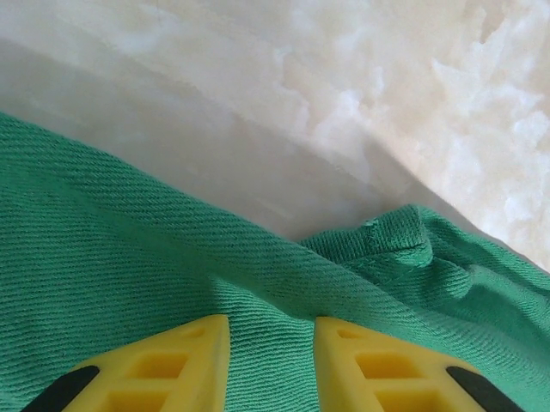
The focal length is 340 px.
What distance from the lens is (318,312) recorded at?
91 millimetres

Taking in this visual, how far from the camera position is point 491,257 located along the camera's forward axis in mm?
146

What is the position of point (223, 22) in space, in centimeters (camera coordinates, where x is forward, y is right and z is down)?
(9.3, -1.3, -5.2)

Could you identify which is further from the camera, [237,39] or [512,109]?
[512,109]

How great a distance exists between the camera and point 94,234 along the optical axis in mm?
86

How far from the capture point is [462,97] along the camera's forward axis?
12.6 centimetres

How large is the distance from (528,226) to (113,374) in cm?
17.9

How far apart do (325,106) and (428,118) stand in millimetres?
43

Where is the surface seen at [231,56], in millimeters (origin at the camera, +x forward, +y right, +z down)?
(96, -11, -44)

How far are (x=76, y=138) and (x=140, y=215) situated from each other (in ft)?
0.099

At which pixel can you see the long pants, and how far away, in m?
(130,241), 0.088 m

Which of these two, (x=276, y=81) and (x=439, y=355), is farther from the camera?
(x=276, y=81)

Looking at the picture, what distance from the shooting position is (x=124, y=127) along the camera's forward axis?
92 mm

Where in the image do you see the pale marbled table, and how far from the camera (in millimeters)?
(361,77), 111 millimeters

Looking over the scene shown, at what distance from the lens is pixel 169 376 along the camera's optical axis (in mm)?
72

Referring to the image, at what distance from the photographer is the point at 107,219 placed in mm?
83

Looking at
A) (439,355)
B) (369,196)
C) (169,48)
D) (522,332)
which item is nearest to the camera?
(439,355)

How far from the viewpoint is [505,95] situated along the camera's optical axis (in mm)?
133

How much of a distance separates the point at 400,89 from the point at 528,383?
0.123 m
